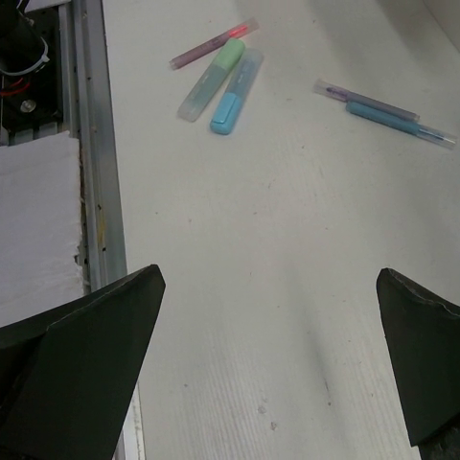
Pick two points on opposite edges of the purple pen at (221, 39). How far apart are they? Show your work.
Real size ≈ 12.2 cm
Edges: (170, 66), (257, 22)
Apparent size = √((257 - 170)² + (66 - 22)²) = 97 px
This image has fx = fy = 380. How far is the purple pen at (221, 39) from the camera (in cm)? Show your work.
Depth = focal length × real size / apparent size = 380 × 12.2 / 97 = 47.8 cm
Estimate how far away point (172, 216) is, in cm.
38.0
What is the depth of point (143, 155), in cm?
41.2
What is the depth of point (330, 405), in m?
0.301
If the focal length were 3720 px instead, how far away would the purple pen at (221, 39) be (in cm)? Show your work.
Depth = focal length × real size / apparent size = 3720 × 12.2 / 97 = 467.9 cm
